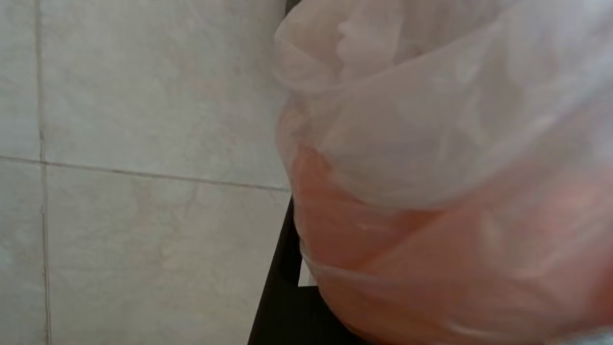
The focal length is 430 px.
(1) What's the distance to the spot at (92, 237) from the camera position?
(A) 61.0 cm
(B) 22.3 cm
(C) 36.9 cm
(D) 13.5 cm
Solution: C
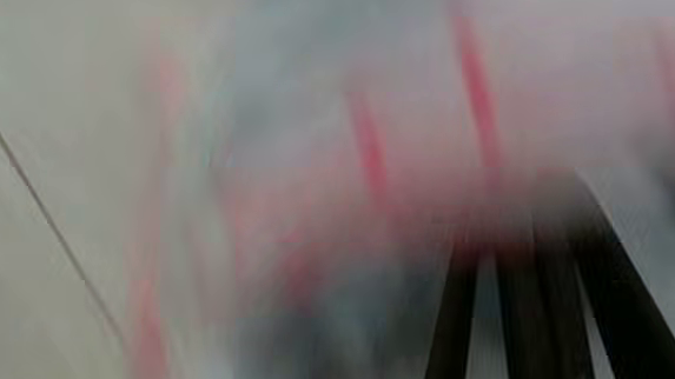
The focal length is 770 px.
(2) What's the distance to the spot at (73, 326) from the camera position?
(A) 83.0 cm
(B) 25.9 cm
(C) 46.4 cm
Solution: C
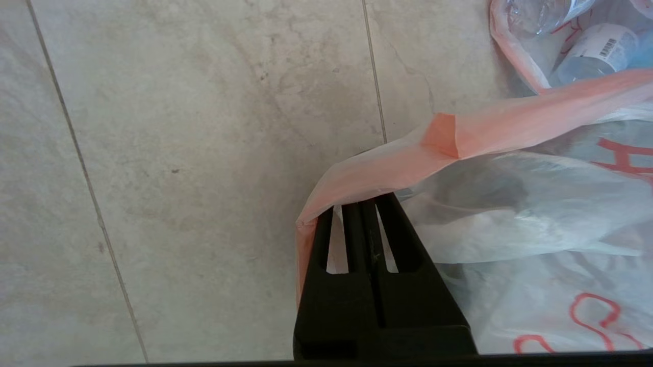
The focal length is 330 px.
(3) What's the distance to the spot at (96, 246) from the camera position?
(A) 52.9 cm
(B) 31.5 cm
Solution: B
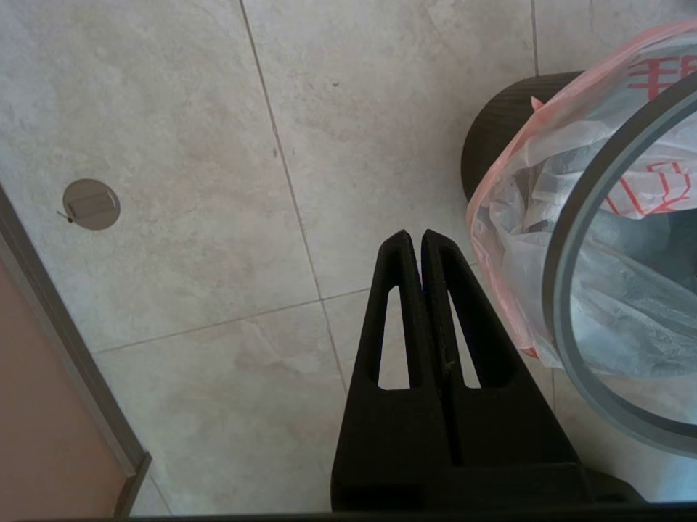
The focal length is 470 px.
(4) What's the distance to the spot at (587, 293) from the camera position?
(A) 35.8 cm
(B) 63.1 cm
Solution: A
